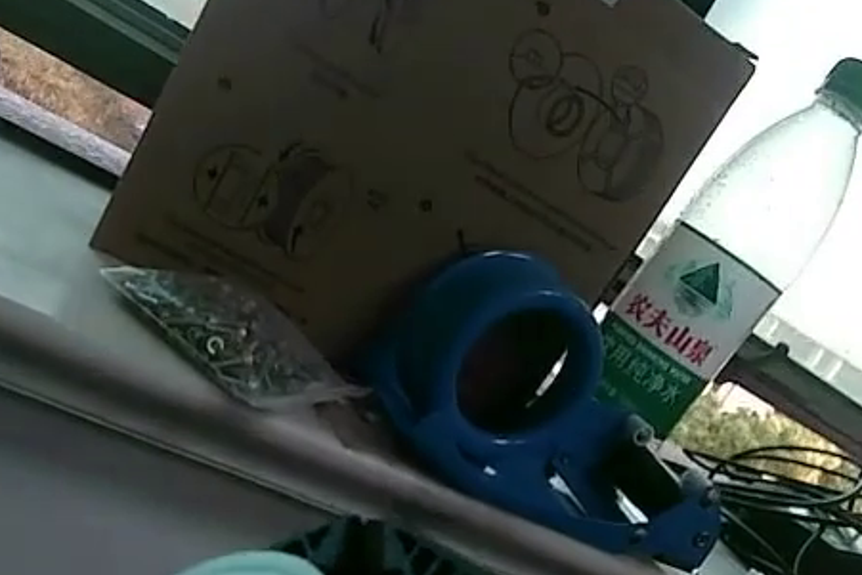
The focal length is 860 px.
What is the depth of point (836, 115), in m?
0.47
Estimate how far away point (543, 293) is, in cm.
35.8
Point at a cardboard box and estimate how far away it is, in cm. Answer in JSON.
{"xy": [377, 111], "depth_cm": 34.8}
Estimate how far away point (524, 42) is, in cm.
34.8
